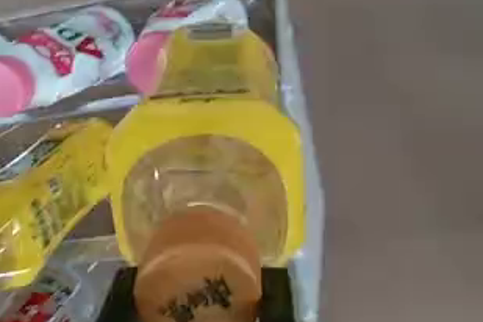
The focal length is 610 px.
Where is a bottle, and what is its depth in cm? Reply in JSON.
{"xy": [75, 55], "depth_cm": 45.9}
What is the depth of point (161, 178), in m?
0.166
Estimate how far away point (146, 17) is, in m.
0.569
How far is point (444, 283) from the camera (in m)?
0.591
